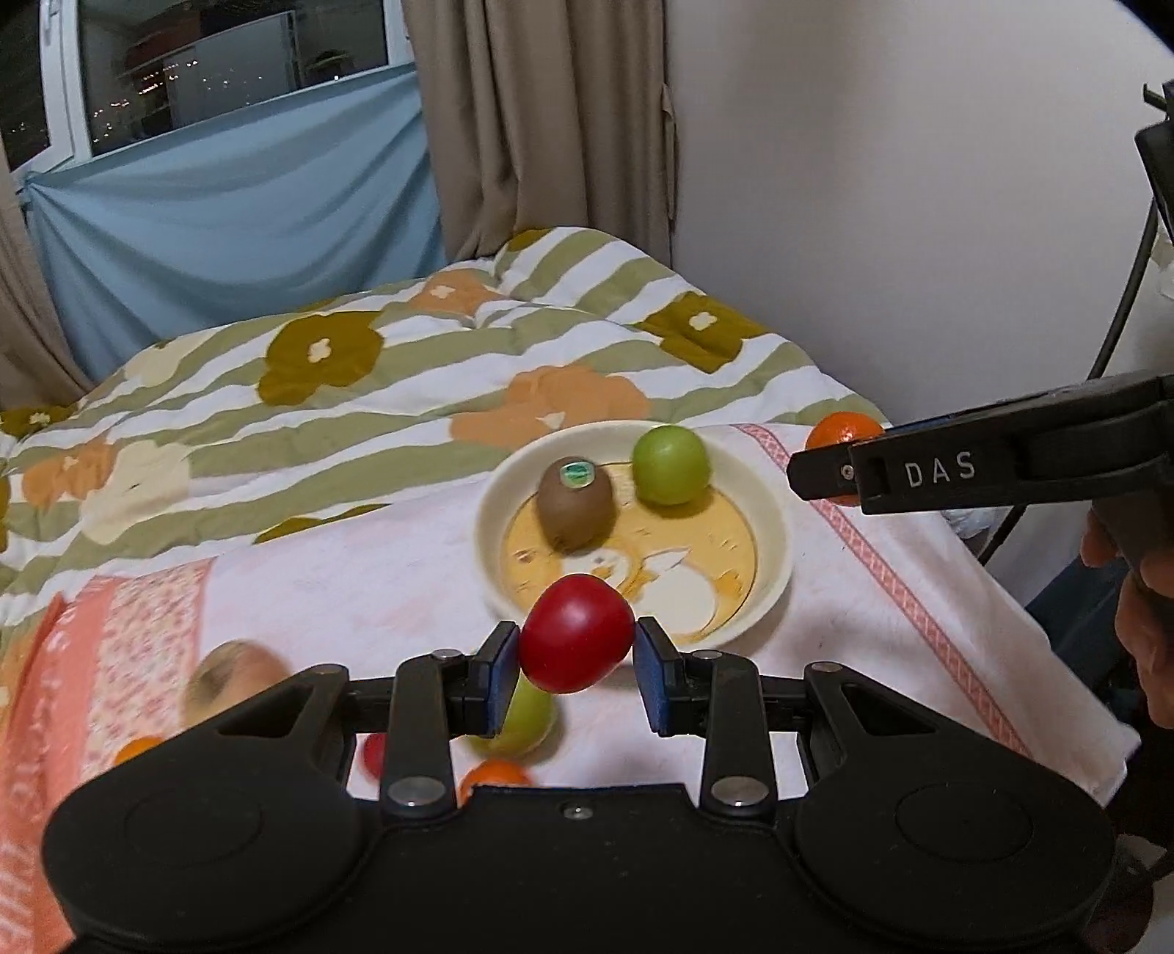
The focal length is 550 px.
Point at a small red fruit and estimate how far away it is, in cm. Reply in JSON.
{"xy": [577, 634], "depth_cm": 14.1}
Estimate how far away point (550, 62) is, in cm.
94.0
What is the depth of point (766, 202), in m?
1.031
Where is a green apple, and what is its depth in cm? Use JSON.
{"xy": [670, 459], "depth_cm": 34.8}
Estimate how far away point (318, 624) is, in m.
0.318
